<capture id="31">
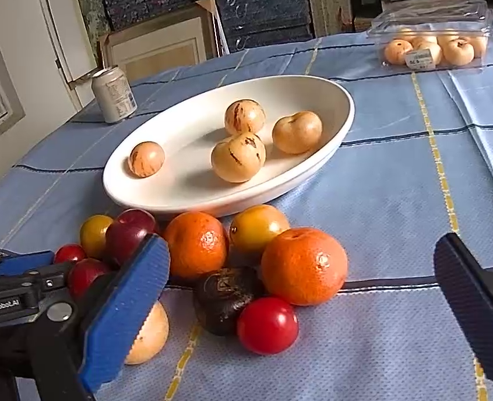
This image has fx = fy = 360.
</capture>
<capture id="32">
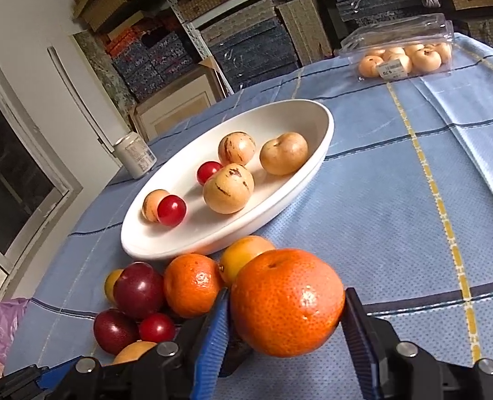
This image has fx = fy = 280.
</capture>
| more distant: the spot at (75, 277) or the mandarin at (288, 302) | spot at (75, 277) |
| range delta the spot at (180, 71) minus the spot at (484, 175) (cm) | 134.1 |
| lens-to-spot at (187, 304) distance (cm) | 17.2 |
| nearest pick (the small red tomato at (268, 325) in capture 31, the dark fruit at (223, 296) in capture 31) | small red tomato |
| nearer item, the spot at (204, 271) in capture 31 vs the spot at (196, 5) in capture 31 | spot at (204, 271) in capture 31 |
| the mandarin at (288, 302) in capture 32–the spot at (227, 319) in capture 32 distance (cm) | 2.7 |
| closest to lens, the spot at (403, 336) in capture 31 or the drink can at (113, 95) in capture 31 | spot at (403, 336) in capture 31 |
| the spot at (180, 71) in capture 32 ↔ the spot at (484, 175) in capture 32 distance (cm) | 162.3 |
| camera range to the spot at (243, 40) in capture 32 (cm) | 125.1 |
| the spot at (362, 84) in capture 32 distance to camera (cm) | 37.0 |
